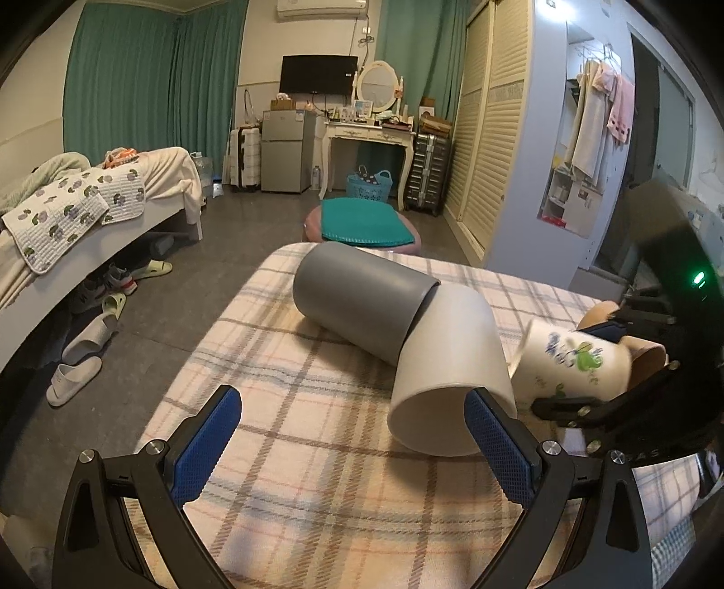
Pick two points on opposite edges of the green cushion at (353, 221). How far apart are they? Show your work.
Actual size ≈ 18.4 cm
Edges: (321, 219), (404, 225)
Apparent size = √((404 − 321)² + (225 − 219)²) = 83 px
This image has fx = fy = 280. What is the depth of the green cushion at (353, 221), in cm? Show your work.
Distance from the camera = focal length × actual size ÷ apparent size = 280 × 18.4 ÷ 83 = 62.1 cm
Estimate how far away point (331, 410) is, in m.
0.174
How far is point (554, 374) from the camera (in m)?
0.138
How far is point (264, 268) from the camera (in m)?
0.306
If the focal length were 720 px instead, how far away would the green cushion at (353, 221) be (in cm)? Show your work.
Distance from the camera = focal length × actual size ÷ apparent size = 720 × 18.4 ÷ 83 = 159.6 cm
